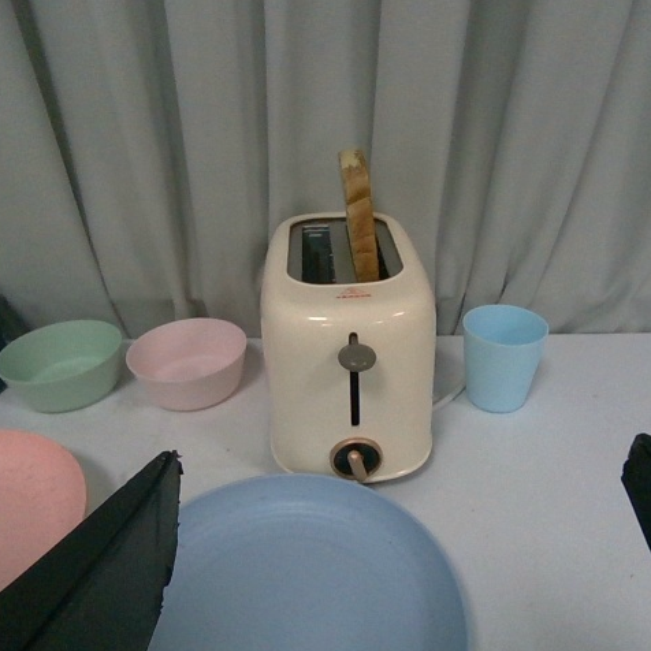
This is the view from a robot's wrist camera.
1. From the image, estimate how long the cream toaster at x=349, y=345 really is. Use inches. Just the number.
7.8
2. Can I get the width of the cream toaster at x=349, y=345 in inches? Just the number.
4.8
